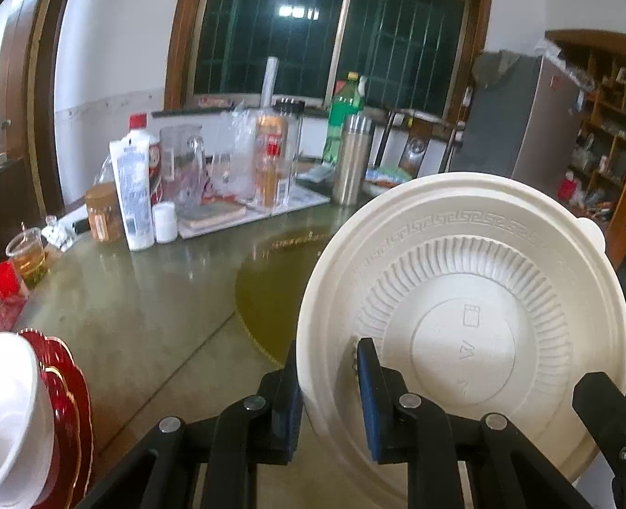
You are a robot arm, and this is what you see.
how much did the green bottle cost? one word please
unknown
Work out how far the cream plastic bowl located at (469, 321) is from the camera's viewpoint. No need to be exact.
Roughly 13 cm.
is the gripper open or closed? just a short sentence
it's partly open, with a gap between its jaws.
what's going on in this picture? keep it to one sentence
a black gripper is at the rim of a cream plastic bowl over a table, with bottles, jars and a metal flask toward the back and a white bowl on red plates at the left.
